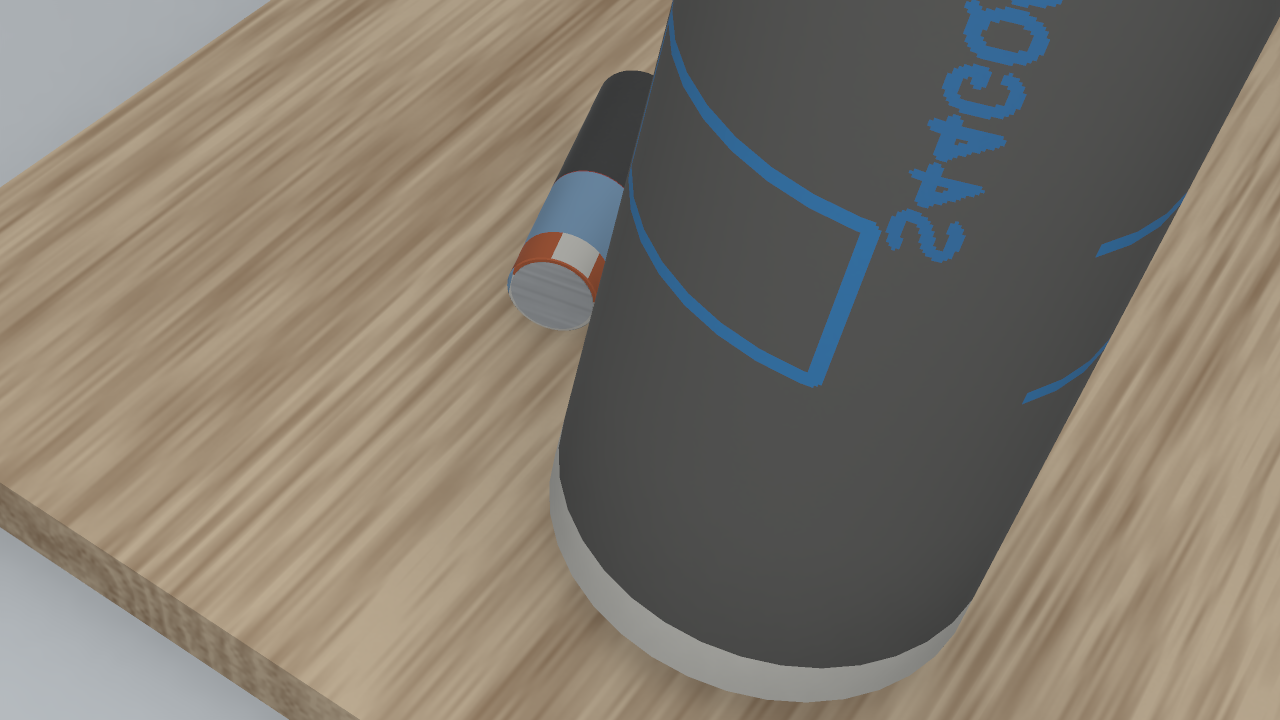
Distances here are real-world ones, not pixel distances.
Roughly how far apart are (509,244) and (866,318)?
0.117 metres

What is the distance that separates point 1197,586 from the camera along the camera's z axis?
0.300m

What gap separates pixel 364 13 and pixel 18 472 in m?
0.116

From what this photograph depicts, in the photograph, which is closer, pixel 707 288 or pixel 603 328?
pixel 707 288

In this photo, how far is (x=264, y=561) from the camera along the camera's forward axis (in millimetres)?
270

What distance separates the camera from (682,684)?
10.64 inches

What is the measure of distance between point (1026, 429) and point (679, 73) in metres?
0.058

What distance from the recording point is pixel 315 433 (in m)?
0.287

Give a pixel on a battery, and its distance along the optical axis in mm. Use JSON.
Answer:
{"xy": [581, 211], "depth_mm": 308}

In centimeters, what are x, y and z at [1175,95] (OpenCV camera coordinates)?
(5.2, -2.5, 19.6)

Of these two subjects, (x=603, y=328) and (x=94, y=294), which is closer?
(x=603, y=328)

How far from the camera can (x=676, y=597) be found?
0.255m

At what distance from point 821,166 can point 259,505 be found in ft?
0.355

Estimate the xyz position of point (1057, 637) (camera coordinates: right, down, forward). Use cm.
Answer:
(5.9, 3.9, 28.8)

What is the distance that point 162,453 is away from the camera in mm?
279

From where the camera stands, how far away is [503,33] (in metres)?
0.357

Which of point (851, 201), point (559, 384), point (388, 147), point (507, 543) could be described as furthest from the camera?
point (388, 147)

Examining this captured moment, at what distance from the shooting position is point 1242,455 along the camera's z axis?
32.1 centimetres
